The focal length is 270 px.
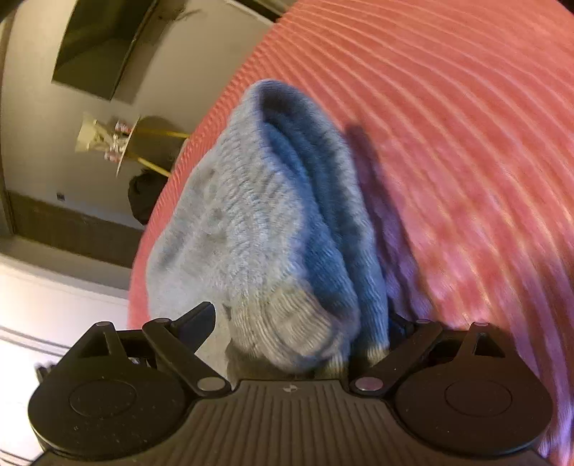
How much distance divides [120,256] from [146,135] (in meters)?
1.815

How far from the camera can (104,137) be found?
1.574 metres

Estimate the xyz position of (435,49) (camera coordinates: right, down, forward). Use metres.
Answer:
(0.105, -0.144, 0.134)

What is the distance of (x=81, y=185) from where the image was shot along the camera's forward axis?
2083 millimetres

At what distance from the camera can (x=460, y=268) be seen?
10.7cm

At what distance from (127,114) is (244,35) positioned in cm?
112.6

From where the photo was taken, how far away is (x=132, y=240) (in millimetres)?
2939

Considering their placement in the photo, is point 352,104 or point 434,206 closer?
point 434,206

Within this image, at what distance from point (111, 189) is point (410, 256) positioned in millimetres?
2947

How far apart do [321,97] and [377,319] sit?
0.674ft

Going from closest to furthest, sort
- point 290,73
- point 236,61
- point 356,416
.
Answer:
point 356,416
point 290,73
point 236,61

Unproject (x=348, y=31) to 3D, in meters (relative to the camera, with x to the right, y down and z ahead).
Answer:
(0.061, -0.232, 0.214)

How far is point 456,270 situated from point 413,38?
0.185m

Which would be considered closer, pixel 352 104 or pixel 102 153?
pixel 352 104

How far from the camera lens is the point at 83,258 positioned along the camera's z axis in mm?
2646

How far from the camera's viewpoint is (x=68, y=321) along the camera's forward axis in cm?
138.3

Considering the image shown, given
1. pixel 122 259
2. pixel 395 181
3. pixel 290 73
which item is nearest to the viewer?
pixel 395 181

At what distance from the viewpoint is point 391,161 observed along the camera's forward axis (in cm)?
15.0

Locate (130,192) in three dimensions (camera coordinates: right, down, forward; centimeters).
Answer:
(-149.6, -49.7, 210.6)

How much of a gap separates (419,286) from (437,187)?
0.054 metres

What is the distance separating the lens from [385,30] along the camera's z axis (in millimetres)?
174

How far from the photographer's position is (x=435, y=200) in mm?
125
